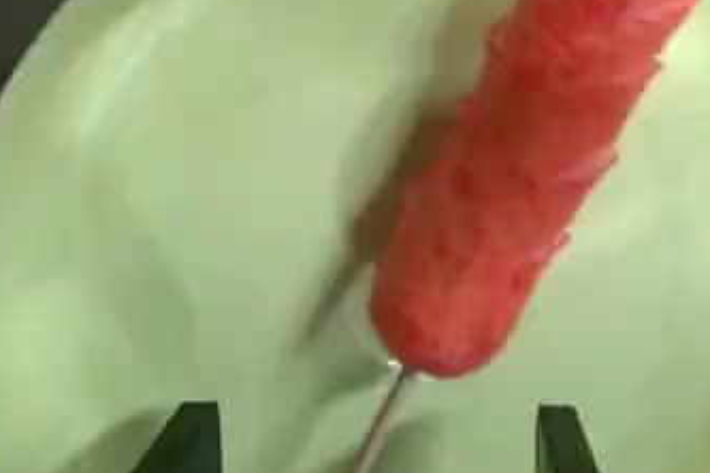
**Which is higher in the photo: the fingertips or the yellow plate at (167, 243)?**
The yellow plate at (167, 243).

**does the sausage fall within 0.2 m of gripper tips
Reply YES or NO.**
YES.

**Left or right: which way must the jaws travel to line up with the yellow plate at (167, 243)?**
Left.

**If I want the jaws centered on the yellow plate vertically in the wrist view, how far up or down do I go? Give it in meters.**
0.039 m up.

